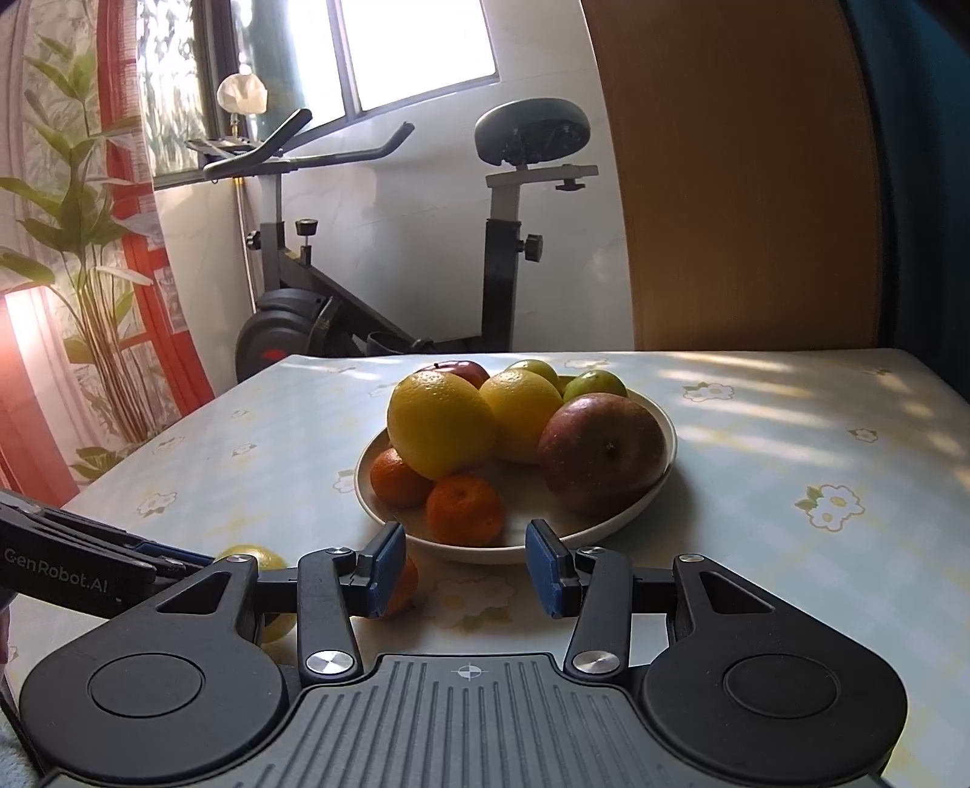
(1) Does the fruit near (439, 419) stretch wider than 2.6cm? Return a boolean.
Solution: True
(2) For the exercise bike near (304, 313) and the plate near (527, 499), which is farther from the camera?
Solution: The exercise bike
